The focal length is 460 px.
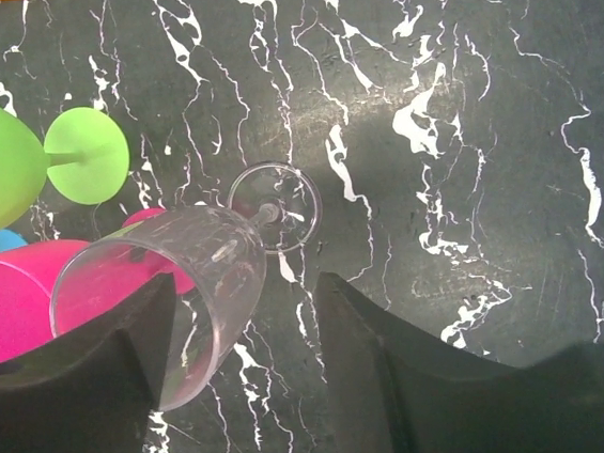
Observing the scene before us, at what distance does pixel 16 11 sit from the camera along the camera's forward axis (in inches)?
12.91

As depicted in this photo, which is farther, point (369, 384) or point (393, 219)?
point (393, 219)

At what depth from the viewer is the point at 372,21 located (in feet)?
0.98

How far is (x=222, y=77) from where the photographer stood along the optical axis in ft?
1.04

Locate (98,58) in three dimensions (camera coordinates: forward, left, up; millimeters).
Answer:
(327, 151, 125)

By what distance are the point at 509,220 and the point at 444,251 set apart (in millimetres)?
44

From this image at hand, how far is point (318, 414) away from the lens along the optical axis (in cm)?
35.9

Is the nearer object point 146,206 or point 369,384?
point 369,384

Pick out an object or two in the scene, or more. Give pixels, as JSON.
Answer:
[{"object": "glass bowl", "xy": [230, 264]}]

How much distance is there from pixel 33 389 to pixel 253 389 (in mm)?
322

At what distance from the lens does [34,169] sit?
0.807 ft

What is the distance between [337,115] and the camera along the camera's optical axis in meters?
0.31

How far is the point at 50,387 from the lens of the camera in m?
0.06

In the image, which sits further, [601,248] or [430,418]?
[601,248]

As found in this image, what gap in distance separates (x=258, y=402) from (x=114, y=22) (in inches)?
12.08

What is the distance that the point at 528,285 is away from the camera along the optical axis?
32.0cm

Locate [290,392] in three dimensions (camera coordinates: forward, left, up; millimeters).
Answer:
(359, 10, -128)

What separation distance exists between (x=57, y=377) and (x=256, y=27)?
0.29 meters
